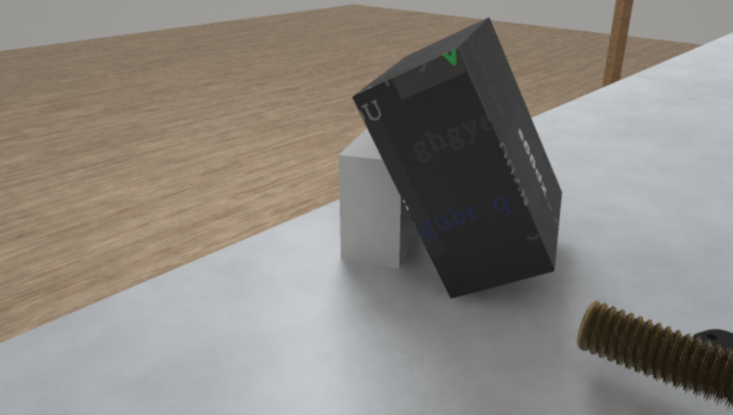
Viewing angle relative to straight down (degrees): 65
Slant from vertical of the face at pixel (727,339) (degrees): 90
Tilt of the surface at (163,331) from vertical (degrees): 90
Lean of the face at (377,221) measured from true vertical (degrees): 0
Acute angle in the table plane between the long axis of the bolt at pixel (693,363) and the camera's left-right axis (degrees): 40
